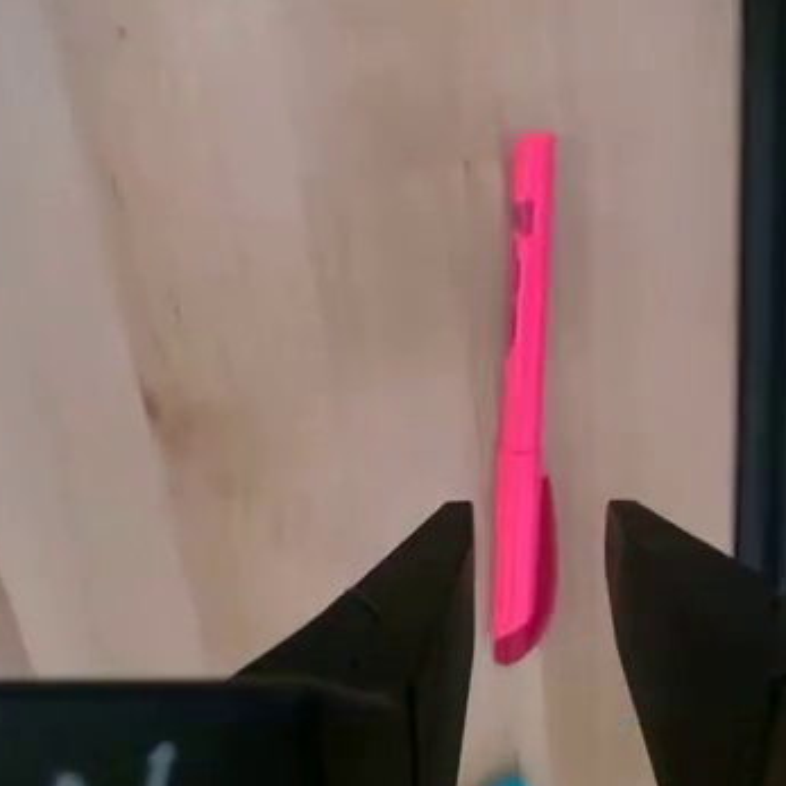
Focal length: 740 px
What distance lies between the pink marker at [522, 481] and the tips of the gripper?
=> 82 mm away.
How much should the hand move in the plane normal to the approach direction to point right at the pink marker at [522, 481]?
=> Shift 1 mm right and 27 mm down.
